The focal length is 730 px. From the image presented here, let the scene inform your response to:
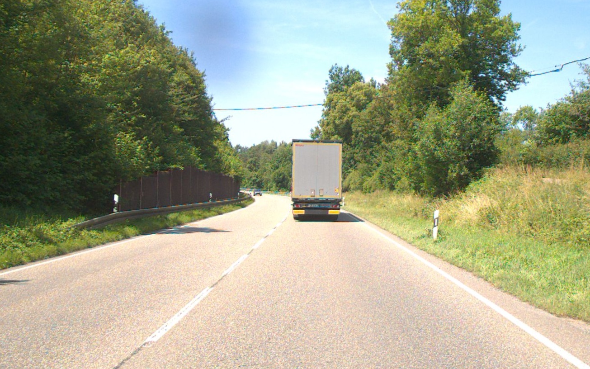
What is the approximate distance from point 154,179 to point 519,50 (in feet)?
82.7

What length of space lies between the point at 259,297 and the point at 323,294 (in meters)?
0.95

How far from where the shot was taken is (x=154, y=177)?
3973 cm

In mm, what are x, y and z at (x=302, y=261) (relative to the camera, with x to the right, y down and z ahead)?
(172, 1588, 15781)

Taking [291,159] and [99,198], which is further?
[291,159]

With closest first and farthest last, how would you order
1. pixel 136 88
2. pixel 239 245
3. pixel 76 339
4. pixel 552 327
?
pixel 76 339 < pixel 552 327 < pixel 239 245 < pixel 136 88

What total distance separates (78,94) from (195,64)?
140 feet

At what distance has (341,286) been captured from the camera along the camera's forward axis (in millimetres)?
11810

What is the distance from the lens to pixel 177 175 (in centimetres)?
4644

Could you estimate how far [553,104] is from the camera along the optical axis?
175ft

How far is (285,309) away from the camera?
9.52 metres

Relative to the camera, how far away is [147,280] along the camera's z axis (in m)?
12.5

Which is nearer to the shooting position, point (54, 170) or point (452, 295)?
point (452, 295)

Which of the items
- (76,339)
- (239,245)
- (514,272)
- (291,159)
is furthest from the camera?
(291,159)

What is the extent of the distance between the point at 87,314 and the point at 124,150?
2652 centimetres

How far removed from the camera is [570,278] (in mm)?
10629

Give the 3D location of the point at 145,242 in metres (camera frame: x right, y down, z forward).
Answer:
(-4.36, 1.63, 21.74)

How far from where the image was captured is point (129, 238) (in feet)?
78.5

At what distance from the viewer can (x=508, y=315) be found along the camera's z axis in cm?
889

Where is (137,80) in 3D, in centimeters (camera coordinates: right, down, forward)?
(-916, -577, 4335)

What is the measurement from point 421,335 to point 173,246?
13.4 meters

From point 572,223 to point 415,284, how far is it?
317 inches

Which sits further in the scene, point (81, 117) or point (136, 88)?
point (136, 88)
